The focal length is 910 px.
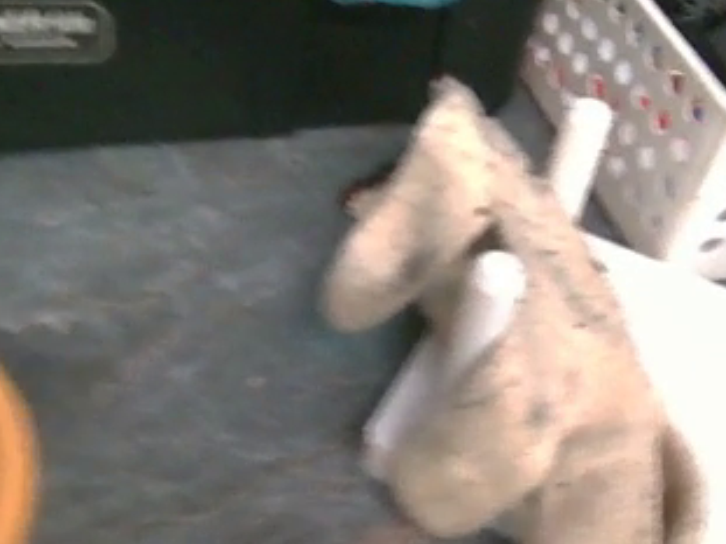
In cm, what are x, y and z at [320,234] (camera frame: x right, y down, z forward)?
(-1.5, -1.3, 34.1)

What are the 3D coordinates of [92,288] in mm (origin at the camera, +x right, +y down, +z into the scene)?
(-88, 6, 312)

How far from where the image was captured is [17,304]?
11.95 inches

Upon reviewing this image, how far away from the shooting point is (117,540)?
24.3cm

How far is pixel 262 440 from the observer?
271 millimetres

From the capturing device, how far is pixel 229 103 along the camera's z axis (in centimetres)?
35.8

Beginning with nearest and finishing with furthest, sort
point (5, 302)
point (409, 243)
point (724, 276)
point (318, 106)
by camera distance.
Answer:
point (409, 243) → point (5, 302) → point (724, 276) → point (318, 106)

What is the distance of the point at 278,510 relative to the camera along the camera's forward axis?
0.254m

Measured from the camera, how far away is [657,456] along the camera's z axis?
22.9cm

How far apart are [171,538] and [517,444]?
0.096 meters

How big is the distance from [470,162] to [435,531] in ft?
0.350

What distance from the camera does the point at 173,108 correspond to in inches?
13.99

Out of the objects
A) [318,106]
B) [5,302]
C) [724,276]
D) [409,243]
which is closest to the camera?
[409,243]

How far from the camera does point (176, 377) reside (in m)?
0.287

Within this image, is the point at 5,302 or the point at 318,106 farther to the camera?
the point at 318,106

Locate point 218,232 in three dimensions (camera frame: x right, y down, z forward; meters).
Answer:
(-0.051, -0.013, 0.337)

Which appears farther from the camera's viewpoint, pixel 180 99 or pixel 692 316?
pixel 180 99

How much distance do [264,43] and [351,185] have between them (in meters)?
0.061

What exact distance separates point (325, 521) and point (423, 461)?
1.37 inches

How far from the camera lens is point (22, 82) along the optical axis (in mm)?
336

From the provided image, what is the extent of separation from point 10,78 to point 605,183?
21.7 cm

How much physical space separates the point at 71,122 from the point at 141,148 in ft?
0.089

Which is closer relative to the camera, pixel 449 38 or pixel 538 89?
pixel 449 38
